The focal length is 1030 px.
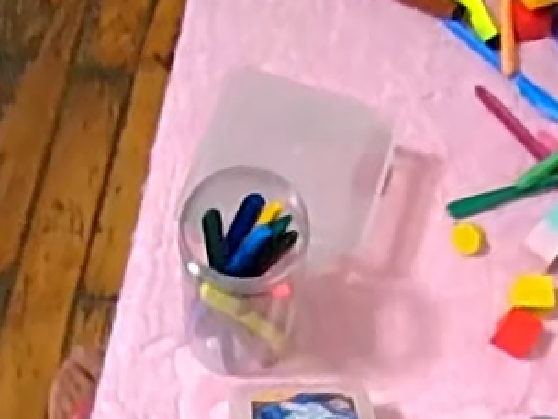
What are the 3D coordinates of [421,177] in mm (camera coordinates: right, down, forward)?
(90, -20, 661)

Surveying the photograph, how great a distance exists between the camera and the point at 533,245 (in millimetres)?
639

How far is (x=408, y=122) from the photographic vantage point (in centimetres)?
68.8

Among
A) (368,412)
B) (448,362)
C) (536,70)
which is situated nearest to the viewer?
(368,412)

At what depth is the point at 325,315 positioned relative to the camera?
0.618 m

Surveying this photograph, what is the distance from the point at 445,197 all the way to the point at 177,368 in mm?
203

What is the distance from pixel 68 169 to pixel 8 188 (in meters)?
0.077

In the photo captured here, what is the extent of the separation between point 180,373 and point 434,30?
11.86 inches

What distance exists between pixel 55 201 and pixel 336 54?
0.625 meters

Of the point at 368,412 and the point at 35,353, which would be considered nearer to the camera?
the point at 368,412

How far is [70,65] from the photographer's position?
133.9 centimetres

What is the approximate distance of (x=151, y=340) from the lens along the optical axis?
0.605 meters

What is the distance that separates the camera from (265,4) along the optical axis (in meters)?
0.728

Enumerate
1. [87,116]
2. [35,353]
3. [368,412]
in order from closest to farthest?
[368,412], [35,353], [87,116]

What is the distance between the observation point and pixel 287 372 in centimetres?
59.4

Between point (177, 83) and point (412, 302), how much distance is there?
0.217 m

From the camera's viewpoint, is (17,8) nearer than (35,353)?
No

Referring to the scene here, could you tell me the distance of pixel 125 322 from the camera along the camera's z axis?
60.9 cm

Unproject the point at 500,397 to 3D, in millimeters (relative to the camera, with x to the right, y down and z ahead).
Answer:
(129, 110, 601)

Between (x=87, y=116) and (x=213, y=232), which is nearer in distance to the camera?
(x=213, y=232)

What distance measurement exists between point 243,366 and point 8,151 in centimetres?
77.0

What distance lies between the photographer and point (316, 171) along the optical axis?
0.644m

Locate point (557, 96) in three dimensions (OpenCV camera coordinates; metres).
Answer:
(0.189, -0.076, 0.716)
